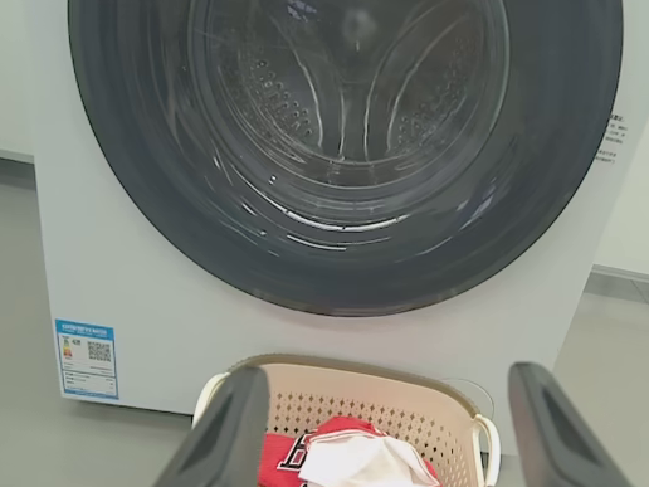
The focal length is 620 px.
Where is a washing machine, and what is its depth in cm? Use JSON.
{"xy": [352, 18], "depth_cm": 54.7}
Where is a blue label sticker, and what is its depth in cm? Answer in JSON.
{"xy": [89, 376], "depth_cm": 69.6}
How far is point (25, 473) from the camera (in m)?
0.64
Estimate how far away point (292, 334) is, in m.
0.67
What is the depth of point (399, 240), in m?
0.59
